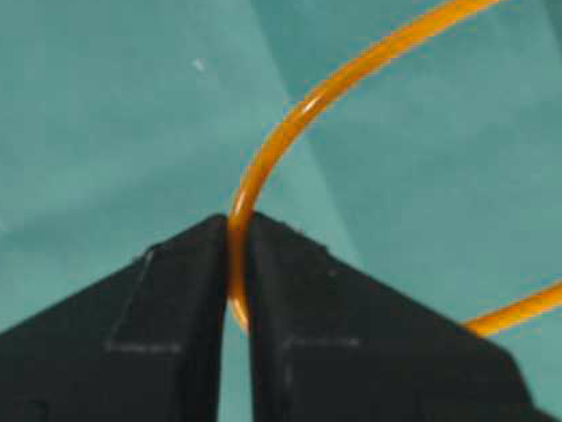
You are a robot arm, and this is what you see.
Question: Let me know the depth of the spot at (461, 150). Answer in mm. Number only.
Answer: 275

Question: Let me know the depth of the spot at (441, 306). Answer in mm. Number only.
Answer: 292

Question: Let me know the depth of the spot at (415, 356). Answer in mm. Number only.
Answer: 84

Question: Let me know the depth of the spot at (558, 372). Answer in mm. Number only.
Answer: 295

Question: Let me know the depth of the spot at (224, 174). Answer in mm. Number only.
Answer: 286

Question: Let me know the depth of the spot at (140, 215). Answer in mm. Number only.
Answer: 294

